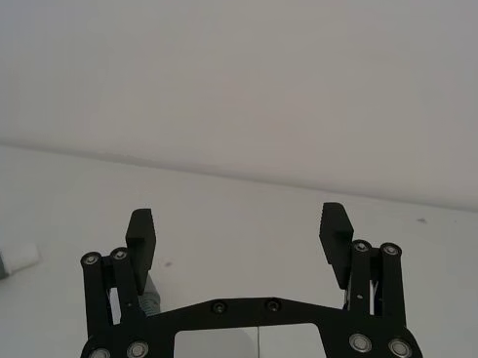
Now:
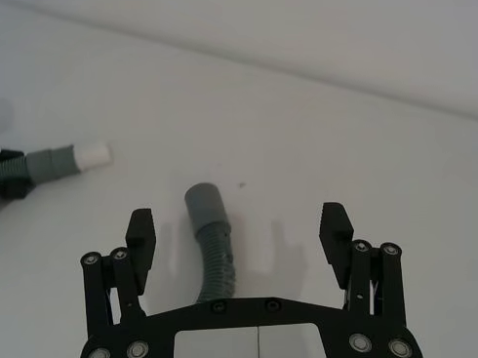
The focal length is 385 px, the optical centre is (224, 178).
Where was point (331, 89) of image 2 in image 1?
[232, 185]
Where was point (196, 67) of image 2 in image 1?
[116, 178]
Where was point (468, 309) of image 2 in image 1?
hidden
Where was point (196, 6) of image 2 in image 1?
[113, 130]
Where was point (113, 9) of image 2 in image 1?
[35, 137]
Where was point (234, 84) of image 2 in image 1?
[151, 188]
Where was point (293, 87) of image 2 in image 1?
[201, 186]
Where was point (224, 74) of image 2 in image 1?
[141, 182]
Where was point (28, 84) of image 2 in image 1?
out of view
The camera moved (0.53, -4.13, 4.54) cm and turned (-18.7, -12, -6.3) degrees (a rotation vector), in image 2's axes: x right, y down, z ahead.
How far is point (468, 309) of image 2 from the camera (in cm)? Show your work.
Match in image 1: hidden, so can't triangulate
Depth ~ 23.6 cm
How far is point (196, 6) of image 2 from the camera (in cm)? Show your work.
Match in image 1: (113, 130)
Lens distortion: small
Corrected for the turn = (113, 130) rotated by (18.7, 12, 6.3) degrees = (204, -12)
Shift in y = -12 - 6 = -18 px
Pixels from centre = -12 - 178 = -190 px
Depth = (focal length * move down - pixels from centre * move ahead) / shift = (385 * (-4.13) - (-190) * 4.54) / (-18) = (-1590.05 - (-862.6)) / (-18) = -727.45 / (-18) = 40.4 cm
